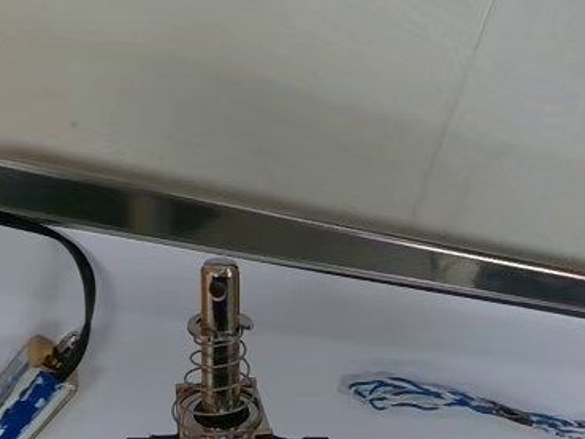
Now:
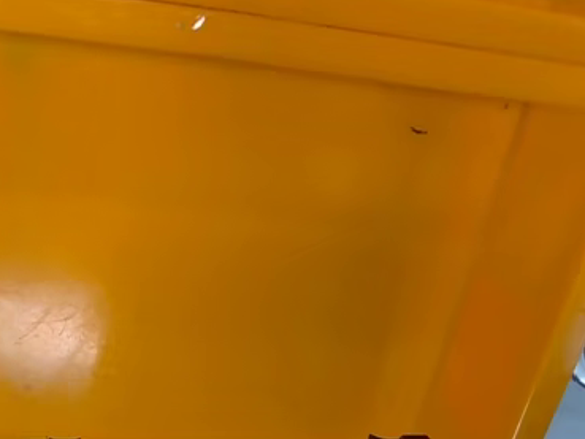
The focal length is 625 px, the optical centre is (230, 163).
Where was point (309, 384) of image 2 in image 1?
out of view
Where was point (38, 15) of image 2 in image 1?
out of view
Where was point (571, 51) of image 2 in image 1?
out of view
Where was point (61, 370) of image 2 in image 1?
out of view
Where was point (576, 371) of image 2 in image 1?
out of view
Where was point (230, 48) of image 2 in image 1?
out of view
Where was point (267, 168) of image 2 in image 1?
out of view
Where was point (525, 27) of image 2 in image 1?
out of view
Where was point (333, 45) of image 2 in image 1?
out of view
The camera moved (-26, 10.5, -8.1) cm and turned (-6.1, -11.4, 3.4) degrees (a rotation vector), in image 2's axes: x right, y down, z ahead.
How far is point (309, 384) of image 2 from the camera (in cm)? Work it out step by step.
Same point in image 1: out of view, so can't triangulate
Depth: about 33.0 cm
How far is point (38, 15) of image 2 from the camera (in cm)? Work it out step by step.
Same point in image 1: out of view, so can't triangulate
Depth: about 19.1 cm
